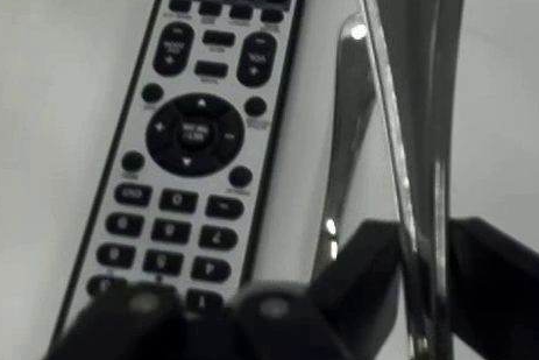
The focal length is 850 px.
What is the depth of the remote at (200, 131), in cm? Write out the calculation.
Physical span ≈ 4.8 cm
Edges: (124, 108), (273, 153)
Apparent span = sqrt((273 - 124)^2 + (153 - 108)^2) = 156 px
Depth = focal length * physical span / apparent span = 850 * 4.8 / 156 = 26.2 cm
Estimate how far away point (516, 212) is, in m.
0.27
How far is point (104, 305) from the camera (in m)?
0.12
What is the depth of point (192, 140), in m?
0.25
